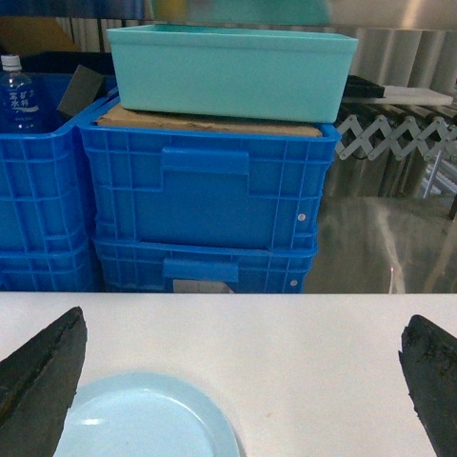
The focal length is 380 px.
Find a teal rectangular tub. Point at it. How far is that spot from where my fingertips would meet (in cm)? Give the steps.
Where the fingertips would meet: pixel (244, 324), depth ≈ 10.1 cm
Teal rectangular tub: pixel (228, 71), depth ≈ 47.8 cm
Ahead = object depth - fingertip depth = 47.8 - 10.1 = 37.7 cm
Right of the fingertips ≈ 1.3 cm
Down from the fingertips ≈ -23.3 cm
Straight-line distance = √(ahead² + right² + down²) = √(37.7² + 1.3² + (-23.3)²) = 44.3 cm
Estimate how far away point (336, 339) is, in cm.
45.0
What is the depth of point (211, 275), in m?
0.529
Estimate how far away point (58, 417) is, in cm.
8.6
